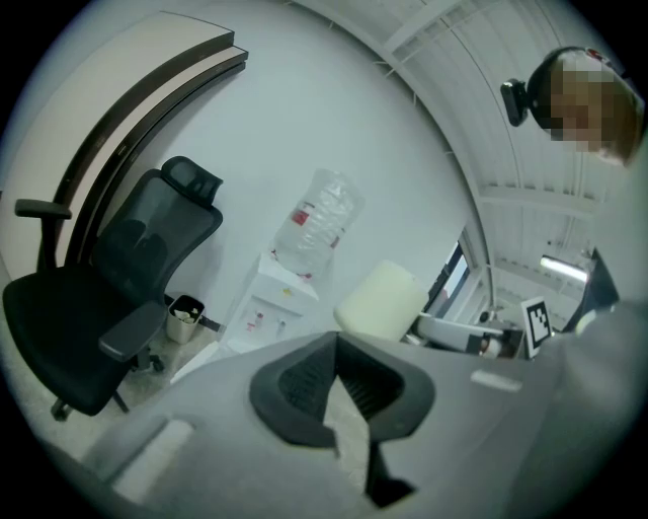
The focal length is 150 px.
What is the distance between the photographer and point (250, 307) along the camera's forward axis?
1.815 feet

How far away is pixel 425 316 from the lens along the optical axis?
15.5cm

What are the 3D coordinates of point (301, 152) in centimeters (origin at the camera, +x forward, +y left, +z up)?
(86.6, 18.1, 67.6)

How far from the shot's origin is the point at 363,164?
3.374ft

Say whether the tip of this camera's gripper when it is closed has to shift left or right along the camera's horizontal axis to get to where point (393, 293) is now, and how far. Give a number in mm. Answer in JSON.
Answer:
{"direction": "right", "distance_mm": 58}

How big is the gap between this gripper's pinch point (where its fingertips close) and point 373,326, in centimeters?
5.3

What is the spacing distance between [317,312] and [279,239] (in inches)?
30.04

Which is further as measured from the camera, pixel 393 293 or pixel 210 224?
pixel 210 224

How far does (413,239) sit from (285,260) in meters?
1.276

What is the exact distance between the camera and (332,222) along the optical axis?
2.079ft

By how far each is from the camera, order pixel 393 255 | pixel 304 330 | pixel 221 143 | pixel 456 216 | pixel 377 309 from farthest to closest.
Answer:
pixel 456 216, pixel 393 255, pixel 304 330, pixel 221 143, pixel 377 309

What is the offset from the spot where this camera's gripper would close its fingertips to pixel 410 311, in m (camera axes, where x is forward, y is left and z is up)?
(0.038, -0.079, -0.005)

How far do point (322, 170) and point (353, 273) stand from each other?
82.4cm

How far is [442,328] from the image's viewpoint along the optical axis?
136 millimetres

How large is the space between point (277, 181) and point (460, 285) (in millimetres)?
3932

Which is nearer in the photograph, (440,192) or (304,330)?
(304,330)

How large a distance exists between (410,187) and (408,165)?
19.5cm

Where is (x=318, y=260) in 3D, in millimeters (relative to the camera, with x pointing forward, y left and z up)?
(676, 48, -13)

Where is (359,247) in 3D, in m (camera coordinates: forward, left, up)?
(1.183, -0.241, 0.073)

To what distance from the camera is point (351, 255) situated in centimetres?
117.5

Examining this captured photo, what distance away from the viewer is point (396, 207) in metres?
1.220

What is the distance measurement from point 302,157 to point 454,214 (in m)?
1.873

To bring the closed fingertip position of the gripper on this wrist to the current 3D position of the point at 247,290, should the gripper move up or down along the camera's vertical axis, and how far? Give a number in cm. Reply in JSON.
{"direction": "down", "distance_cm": 7.2}

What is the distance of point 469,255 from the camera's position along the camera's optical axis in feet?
8.012

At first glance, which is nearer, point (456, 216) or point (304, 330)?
point (304, 330)

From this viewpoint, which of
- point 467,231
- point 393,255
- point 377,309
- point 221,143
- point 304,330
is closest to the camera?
point 377,309

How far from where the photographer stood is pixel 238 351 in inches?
21.48
